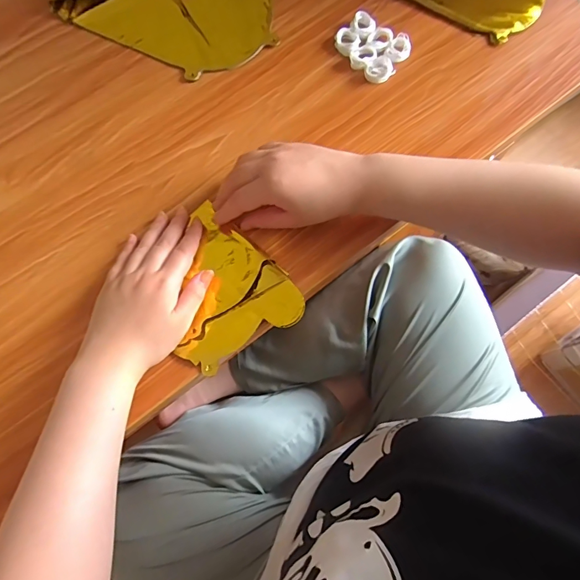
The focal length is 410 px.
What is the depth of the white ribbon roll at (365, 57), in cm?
47.9
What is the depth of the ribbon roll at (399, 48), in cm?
48.1
